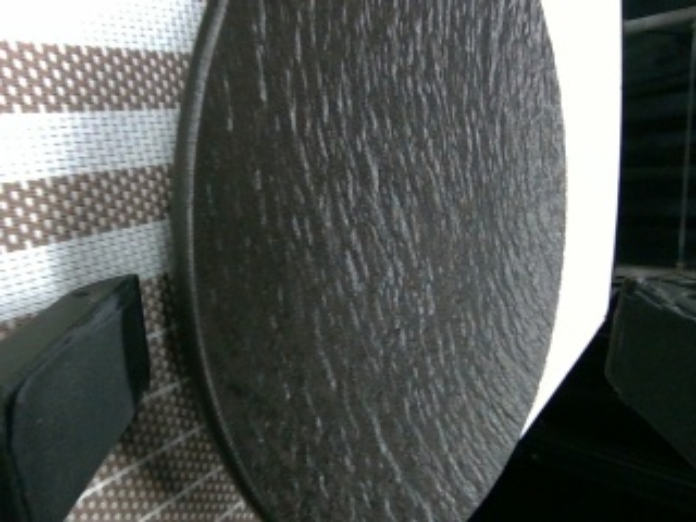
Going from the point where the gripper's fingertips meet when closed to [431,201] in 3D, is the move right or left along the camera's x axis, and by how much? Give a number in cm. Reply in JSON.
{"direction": "right", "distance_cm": 2.3}

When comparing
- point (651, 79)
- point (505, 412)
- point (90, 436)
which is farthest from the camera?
point (651, 79)

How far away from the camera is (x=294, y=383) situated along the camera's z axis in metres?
0.109

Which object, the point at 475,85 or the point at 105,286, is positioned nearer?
the point at 105,286

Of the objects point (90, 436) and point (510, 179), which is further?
point (510, 179)

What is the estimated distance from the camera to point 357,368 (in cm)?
13.5

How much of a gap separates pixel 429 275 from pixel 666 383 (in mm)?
91

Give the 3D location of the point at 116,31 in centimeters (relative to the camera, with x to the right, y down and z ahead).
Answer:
(-4.4, -4.3, 8.8)

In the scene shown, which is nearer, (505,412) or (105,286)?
(105,286)

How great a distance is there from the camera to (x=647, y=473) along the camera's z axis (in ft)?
3.294

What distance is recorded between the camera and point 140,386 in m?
0.080

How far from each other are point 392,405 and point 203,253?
93 millimetres

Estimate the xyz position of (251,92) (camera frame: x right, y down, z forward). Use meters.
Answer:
(-0.018, -0.032, 0.088)

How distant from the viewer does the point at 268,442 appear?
97 millimetres

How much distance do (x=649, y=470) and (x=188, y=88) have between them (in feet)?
4.045

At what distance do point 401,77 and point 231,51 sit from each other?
7.0 centimetres

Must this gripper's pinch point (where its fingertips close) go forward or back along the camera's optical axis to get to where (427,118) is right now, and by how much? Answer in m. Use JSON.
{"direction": "forward", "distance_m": 0.042}

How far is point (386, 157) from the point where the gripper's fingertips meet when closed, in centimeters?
4.6

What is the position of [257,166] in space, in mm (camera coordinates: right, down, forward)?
(-18, -19, 93)

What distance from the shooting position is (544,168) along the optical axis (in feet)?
0.722

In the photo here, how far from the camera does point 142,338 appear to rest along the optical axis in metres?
0.079

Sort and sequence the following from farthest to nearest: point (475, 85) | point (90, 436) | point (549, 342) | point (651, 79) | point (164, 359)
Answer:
point (651, 79), point (549, 342), point (475, 85), point (164, 359), point (90, 436)

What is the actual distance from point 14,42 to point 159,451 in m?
0.083

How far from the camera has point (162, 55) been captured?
3.74 inches

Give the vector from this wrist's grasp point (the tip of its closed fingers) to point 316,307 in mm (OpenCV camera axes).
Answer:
(-14, 5, 6)

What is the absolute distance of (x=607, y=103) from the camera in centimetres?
36.5

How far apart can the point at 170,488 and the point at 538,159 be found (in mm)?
194
